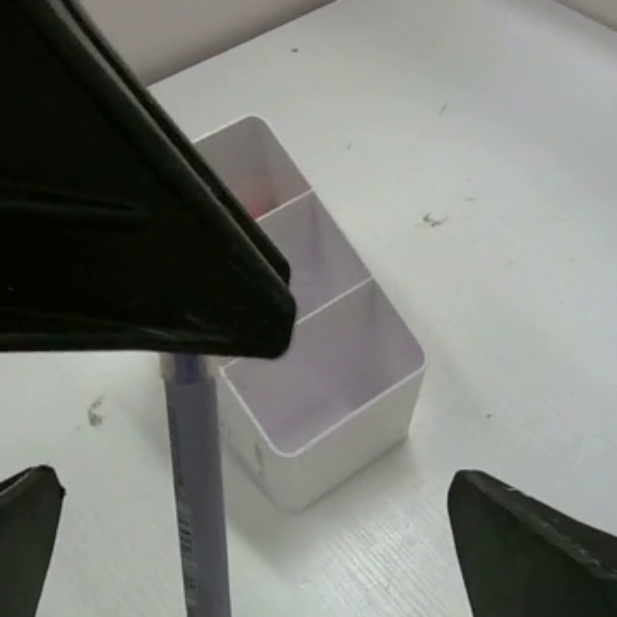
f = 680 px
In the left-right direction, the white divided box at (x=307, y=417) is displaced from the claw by 3.3 centimetres to the right.
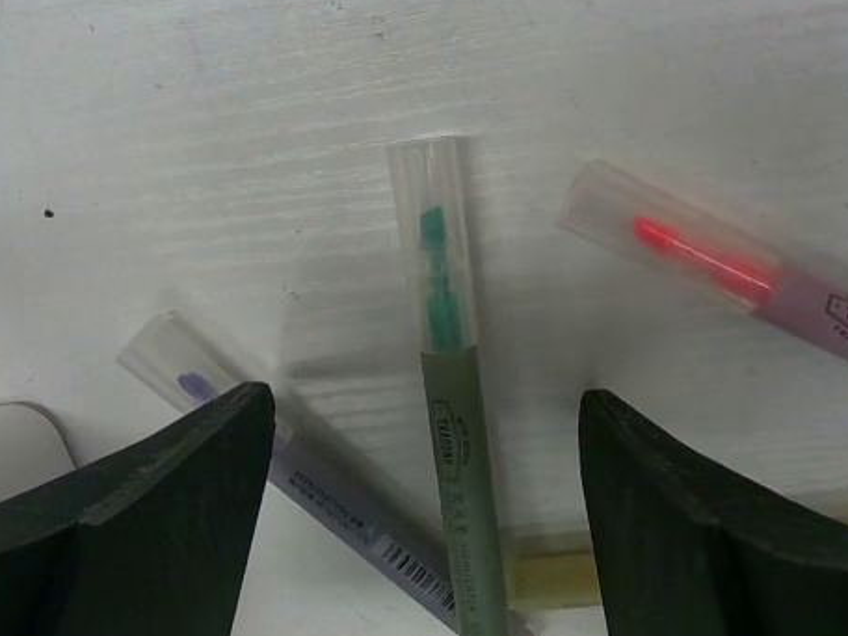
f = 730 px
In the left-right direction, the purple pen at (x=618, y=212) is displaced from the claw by 3.6 centimetres to the right.
